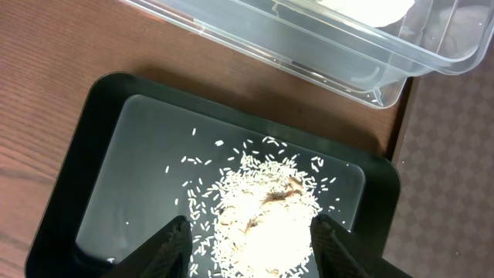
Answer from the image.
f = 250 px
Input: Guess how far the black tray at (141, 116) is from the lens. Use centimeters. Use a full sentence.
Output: The depth at the black tray is 24.0 centimetres.
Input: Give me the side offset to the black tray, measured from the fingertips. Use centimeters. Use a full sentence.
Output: The lateral offset of the black tray from the gripper fingertips is 10.2 centimetres left.
